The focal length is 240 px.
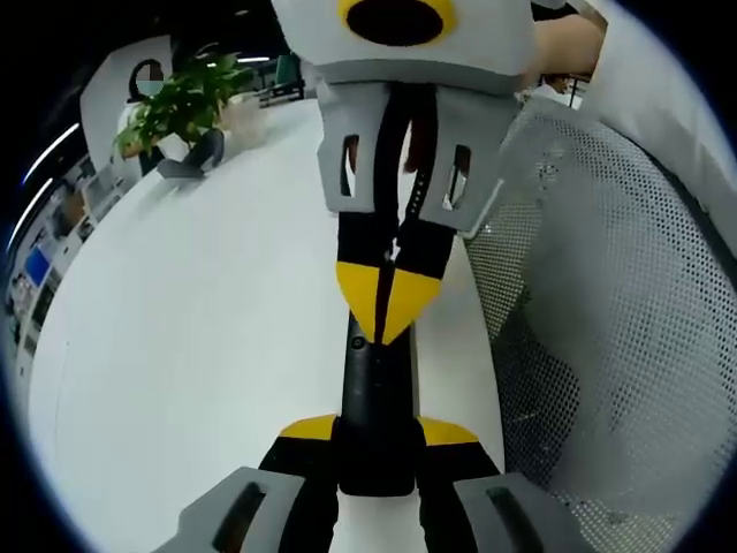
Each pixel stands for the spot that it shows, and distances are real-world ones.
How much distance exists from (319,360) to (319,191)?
0.214 metres

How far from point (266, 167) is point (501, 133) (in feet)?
1.302

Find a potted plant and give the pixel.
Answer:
(184, 104)

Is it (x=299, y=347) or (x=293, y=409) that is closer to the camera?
(x=293, y=409)

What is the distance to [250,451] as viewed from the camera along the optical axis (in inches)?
4.42

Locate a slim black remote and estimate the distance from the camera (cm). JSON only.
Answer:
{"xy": [374, 398], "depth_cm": 13.1}

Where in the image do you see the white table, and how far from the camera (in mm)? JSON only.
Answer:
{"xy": [207, 323], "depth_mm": 166}

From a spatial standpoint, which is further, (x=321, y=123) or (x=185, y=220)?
(x=321, y=123)

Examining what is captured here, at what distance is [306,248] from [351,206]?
0.123 m

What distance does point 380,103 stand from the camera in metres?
0.077

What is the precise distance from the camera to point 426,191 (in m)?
0.094

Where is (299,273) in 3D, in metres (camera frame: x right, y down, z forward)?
(-0.067, -0.019, 0.195)

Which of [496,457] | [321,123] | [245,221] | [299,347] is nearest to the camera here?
[496,457]

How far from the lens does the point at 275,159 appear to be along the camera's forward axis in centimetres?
36.4

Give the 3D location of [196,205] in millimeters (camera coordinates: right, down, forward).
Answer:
(-295, -146, 287)

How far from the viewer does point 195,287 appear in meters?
0.189

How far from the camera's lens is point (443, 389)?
0.138 m

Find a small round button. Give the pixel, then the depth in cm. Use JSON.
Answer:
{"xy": [359, 342], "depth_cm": 15.4}

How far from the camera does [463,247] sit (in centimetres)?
21.2

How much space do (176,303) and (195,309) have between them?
0.107ft

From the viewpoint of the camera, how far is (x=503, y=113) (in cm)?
6.5
